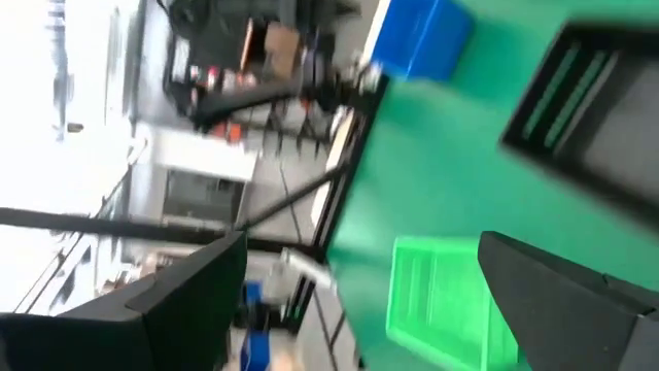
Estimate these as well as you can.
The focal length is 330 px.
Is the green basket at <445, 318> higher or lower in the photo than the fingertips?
lower
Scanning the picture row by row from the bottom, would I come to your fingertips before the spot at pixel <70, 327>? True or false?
false
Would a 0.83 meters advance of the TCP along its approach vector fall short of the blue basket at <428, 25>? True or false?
false
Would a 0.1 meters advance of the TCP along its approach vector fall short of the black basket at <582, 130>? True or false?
true
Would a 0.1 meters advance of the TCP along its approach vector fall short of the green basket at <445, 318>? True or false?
true
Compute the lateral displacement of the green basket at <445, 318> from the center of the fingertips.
right by 0.124 meters
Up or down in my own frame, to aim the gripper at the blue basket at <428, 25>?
up
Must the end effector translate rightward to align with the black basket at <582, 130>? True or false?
true
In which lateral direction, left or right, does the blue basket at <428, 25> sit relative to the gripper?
right
